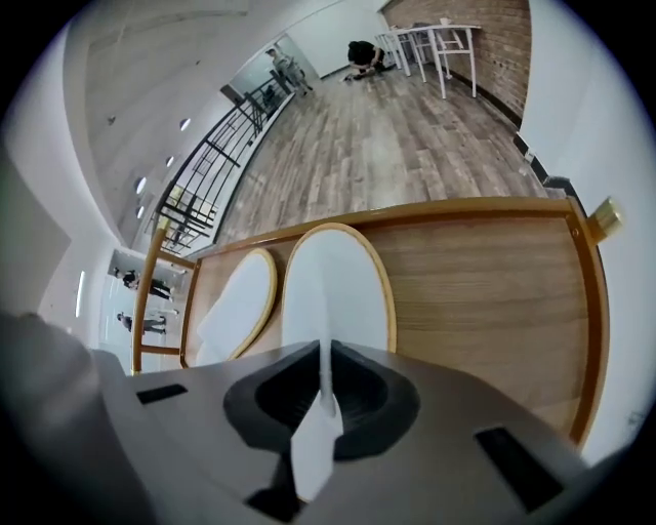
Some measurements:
Which object has the greater depth, pixel 237,227 or pixel 241,183?
Answer:
Farther: pixel 241,183
In this picture, how far from the camera is pixel 242,159?
Answer:
Its depth is about 8.7 feet.
how far is it pixel 241,183 to pixel 294,212
Answer:
Just about 6.5 feet.
closest to cam between pixel 215,274 and pixel 445,336?
Answer:
The nearer one is pixel 445,336.
What's the camera depth reading for pixel 251,209?
Answer:
5.8 feet or so.
How far does the camera sit from pixel 294,212?
Answer:
It's about 4.2 feet away.
Q: distance between pixel 242,159 and pixel 251,209?
Answer:
About 6.5 feet, straight-line.
